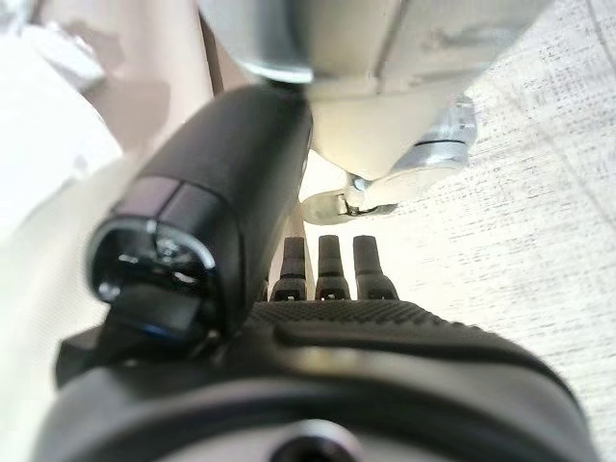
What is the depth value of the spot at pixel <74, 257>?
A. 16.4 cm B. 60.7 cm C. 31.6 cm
C
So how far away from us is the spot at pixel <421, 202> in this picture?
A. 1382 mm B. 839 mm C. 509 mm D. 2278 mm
C
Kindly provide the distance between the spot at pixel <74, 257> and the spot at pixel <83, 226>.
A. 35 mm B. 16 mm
A
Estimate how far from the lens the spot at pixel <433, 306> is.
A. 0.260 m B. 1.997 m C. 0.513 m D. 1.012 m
C
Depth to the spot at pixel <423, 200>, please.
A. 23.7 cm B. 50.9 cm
B
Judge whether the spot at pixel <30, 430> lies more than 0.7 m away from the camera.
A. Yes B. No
B
